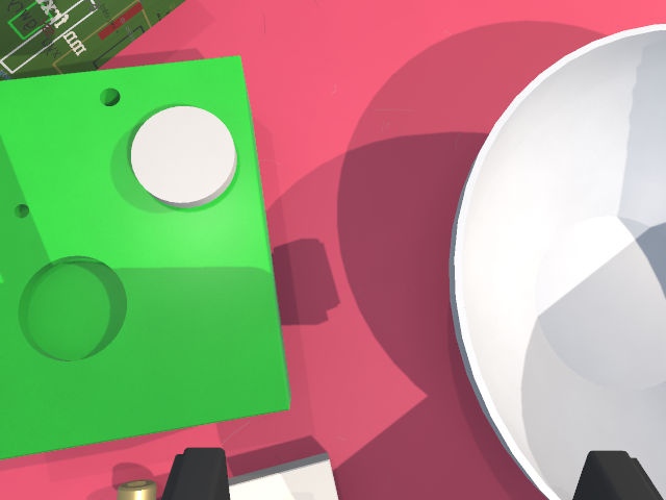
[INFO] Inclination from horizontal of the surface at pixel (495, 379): 49°
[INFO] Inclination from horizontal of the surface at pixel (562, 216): 32°
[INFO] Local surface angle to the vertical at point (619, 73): 29°
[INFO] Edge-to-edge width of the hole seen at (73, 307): 4 cm
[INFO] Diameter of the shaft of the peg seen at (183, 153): 4 cm
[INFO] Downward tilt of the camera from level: 79°
